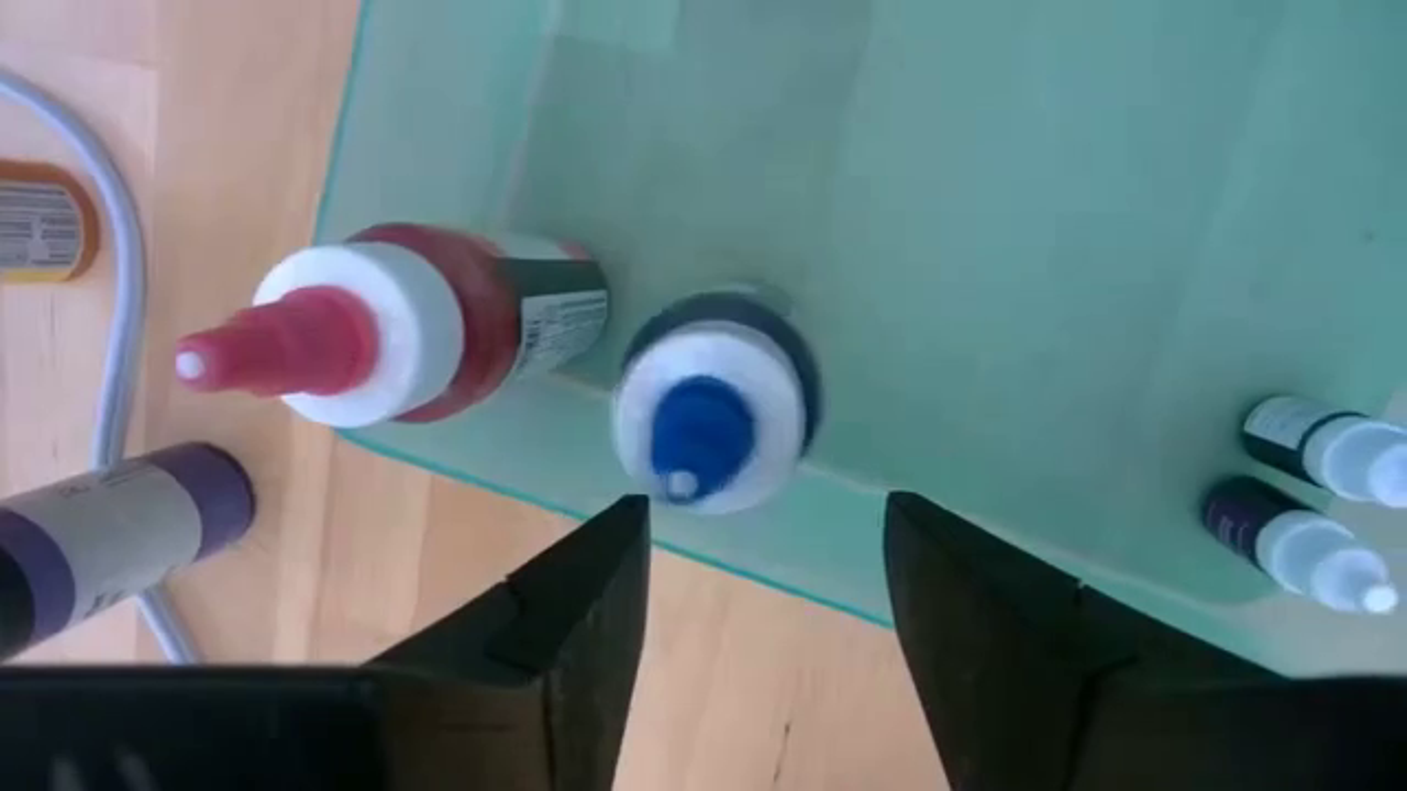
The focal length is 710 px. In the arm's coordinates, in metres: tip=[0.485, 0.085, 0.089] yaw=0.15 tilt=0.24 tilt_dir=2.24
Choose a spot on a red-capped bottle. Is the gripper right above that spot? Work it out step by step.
Red-capped bottle: pixel (399, 319)
Going straight down, the gripper lands at: (787, 428)
Gap right in the picture ≈ -0.053 m
Gap up in the picture ≈ 0.032 m
Picture right, in the arm's axes = (cos(yaw), sin(yaw)) = (cos(0.15), sin(0.15)) = (0.989, 0.149)
Picture up, in the arm's axes = (-sin(yaw), cos(yaw)) = (-0.149, 0.989)
Move = gap right × picture right + gap up × picture up = -0.053 × (0.989, 0.149) + 0.032 × (-0.149, 0.989) = (-0.057, 0.024) m
New position = tip + move = (0.485, 0.085) + (-0.057, 0.024) = (0.428, 0.109) m
Distance to move = √((-0.057)² + 0.024²) = 0.062 m
Lined up (within 0.02 m)? 0.062 ≥ 0.02, so no
